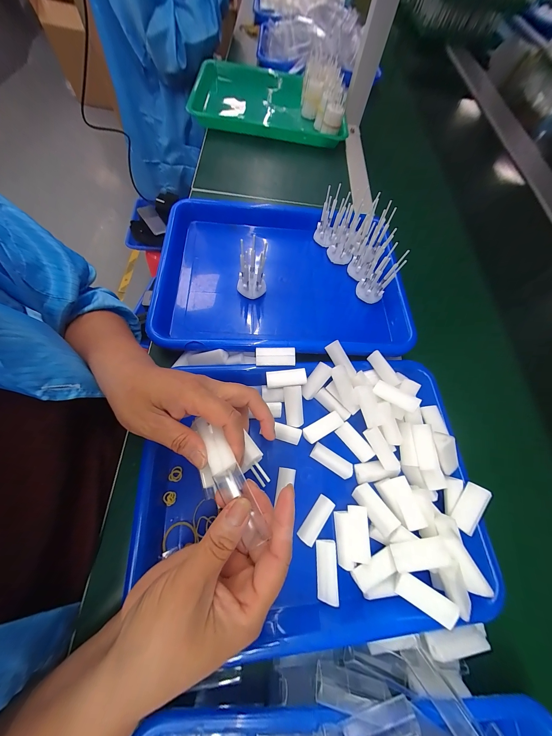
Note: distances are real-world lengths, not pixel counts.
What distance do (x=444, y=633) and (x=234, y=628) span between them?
7.54 inches

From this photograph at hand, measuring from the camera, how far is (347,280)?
357mm

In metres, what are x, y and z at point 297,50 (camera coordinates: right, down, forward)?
(0.049, -0.730, 0.542)

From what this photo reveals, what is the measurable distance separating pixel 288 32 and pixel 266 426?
0.863 m

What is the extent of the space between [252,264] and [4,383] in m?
0.258

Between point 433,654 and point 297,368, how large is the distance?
0.267m

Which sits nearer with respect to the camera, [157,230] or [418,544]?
[418,544]

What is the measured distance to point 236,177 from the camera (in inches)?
17.40

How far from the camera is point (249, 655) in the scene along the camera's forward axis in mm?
184

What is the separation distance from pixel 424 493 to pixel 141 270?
1507 millimetres

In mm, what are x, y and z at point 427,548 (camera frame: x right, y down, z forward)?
(133, 158, 207)

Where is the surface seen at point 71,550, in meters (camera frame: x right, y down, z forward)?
(-0.174, 0.156, 0.202)

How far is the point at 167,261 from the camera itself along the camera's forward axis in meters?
0.337

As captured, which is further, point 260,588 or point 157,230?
point 157,230

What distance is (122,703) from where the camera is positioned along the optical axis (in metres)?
0.120

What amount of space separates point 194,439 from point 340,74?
0.774m

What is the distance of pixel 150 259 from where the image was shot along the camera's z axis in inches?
32.22

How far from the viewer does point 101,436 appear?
0.238 meters

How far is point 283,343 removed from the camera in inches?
10.96

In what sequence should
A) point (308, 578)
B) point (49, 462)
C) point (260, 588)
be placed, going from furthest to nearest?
point (308, 578) > point (49, 462) > point (260, 588)

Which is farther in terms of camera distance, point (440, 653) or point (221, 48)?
point (221, 48)

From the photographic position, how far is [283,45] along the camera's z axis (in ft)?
1.851

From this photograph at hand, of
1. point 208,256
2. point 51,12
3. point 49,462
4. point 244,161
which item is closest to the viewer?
point 49,462
